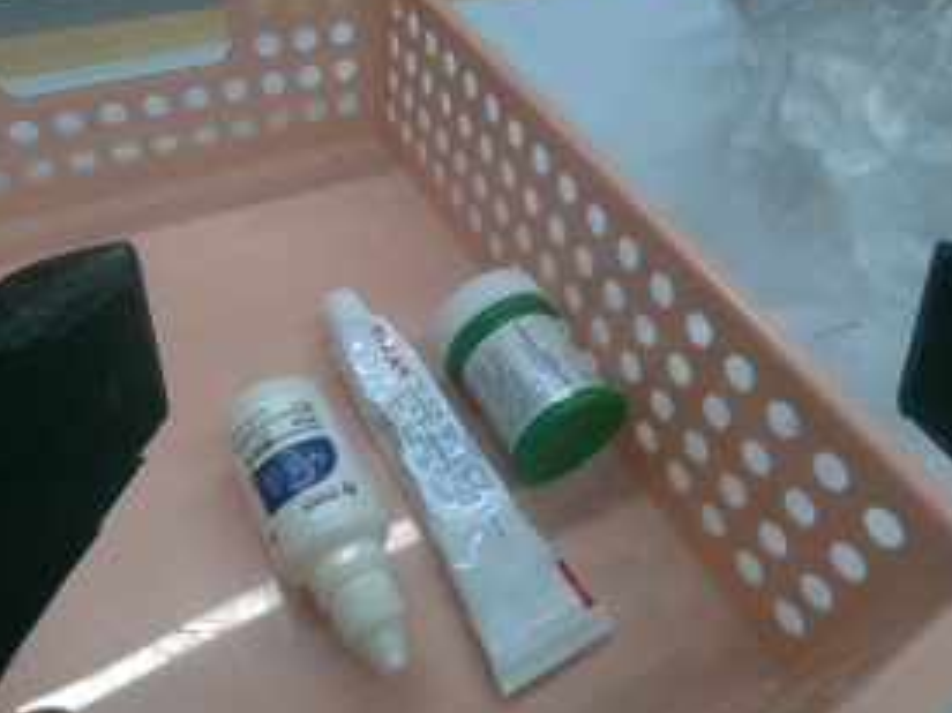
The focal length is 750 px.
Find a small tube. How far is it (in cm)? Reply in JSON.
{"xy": [538, 617], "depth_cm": 19.5}
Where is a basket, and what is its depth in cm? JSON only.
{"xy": [313, 164], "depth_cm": 32.0}
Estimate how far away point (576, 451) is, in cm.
22.5
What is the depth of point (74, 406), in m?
0.067
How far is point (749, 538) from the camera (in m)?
0.192
